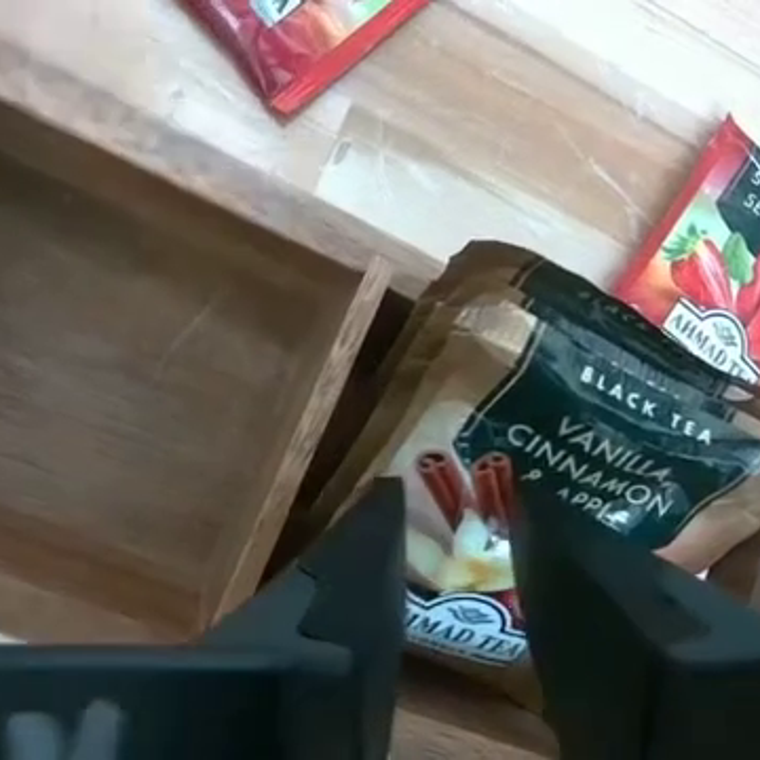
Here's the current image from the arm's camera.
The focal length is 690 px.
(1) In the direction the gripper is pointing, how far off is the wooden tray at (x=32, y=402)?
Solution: 3.0 centimetres.
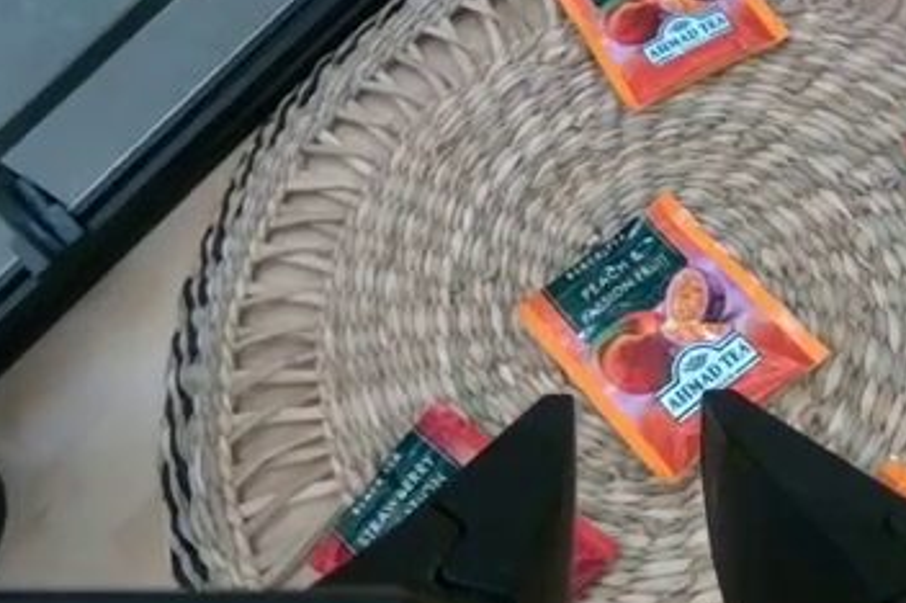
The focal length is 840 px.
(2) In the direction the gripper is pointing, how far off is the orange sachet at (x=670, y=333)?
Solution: 14.1 centimetres.
